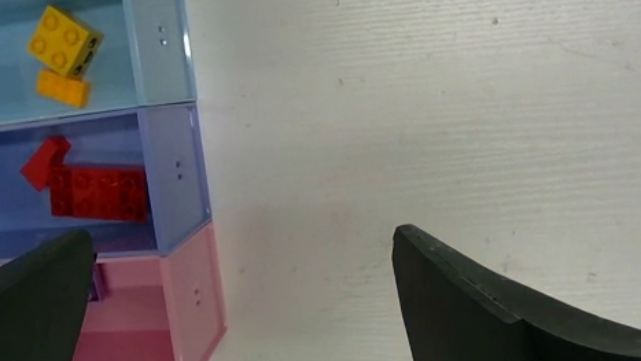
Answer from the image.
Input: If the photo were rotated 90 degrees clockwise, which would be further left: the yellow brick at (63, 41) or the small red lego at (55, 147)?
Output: the small red lego
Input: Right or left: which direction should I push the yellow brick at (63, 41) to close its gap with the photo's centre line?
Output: right
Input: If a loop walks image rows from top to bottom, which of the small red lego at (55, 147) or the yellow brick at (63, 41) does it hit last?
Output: the small red lego
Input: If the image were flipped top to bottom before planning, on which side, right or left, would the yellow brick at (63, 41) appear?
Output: left
